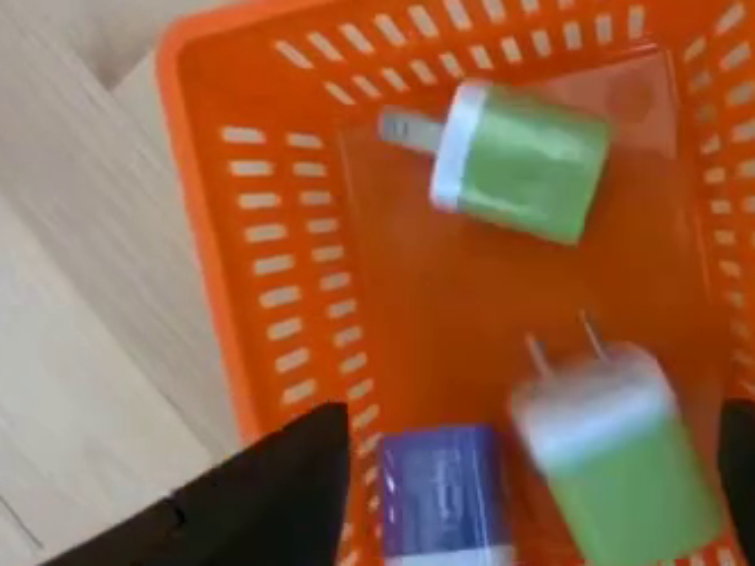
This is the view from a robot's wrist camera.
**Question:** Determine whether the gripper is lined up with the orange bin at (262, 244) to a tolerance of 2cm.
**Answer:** Nope

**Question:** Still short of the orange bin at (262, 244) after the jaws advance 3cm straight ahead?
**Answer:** Yep

